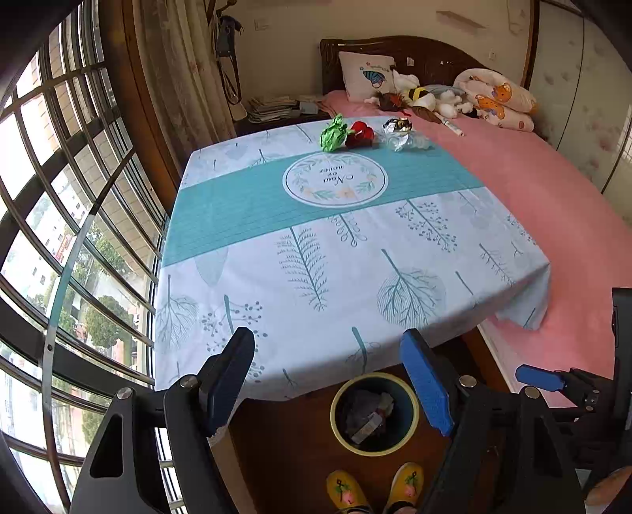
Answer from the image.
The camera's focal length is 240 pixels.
Is it point <324, 191> or point <290, 437> that's farther from the camera?
Answer: point <290, 437>
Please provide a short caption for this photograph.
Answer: Cloth-covered table beside a bedroom window
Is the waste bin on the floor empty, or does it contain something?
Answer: It contains some rubbish.
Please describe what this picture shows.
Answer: A wide-angle view of a bedroom shows a table with a leaf-patterned cloth between a barred window and a pink bed, with black gripper parts in the foreground.
More than 70 centimetres between the camera and point <335, 99>? True or false?
Answer: true
Guess how far the bin at <374, 414> is from the lens.
Answer: ~64.7 centimetres
Is point <361, 258> less than 10 centimetres out from the lens? True or false?
Answer: false
